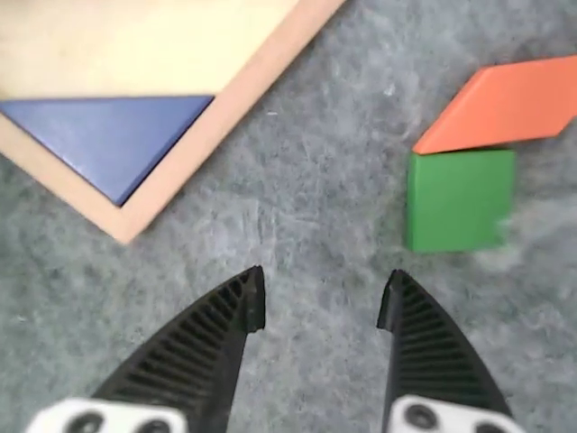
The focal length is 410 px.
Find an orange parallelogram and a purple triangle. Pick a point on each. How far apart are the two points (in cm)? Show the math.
Orange parallelogram: at (505, 105), depth ≈ 13.4 cm
Purple triangle: at (108, 135), depth ≈ 13.1 cm
Gap in the image plane ≈ 12.9 cm
Depth gap = 13.4 - 13.1 = 0.3 cm
Total distance = √(gap in the image plane² + depth gap²) = √(12.9² + 0.3²) = 12.9 cm
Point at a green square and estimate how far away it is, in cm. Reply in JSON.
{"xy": [459, 198], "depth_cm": 14.2}
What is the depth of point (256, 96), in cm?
13.5
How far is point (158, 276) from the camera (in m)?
0.152
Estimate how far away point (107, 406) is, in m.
0.072
